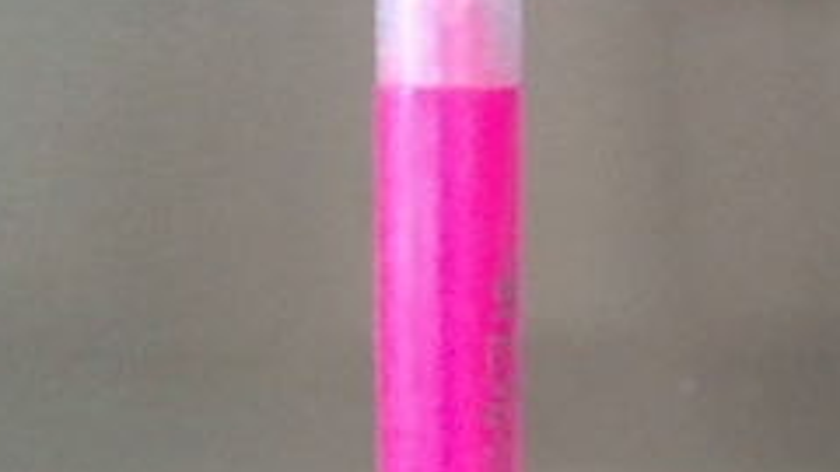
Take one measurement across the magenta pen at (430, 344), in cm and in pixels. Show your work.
True size ~ 1.5 cm
Endpoints: (376, 344), (519, 344)
Size in pixels = 519 - 376 = 143 px
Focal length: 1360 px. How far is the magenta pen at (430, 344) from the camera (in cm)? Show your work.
Depth = focal length * true size / size in pixels = 1360 * 1.5 / 143 = 14.3 cm
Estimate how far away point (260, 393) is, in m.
0.243
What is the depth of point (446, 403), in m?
0.141
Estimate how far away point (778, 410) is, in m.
0.233
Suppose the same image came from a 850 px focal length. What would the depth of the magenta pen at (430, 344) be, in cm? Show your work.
Depth = focal length * true size / size in pixels = 850 * 1.5 / 143 = 8.9 cm
